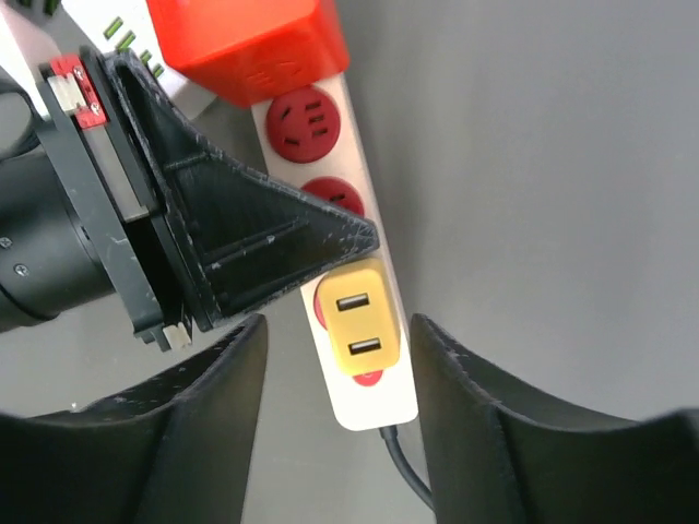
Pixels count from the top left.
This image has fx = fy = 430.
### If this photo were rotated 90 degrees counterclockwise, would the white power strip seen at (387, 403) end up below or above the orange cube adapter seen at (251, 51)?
Above.

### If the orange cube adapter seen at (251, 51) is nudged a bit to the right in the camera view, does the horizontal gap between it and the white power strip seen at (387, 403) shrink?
Yes.

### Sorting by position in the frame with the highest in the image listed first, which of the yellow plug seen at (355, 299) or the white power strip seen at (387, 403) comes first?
The yellow plug.

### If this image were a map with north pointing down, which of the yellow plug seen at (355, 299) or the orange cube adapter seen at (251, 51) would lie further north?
The yellow plug.

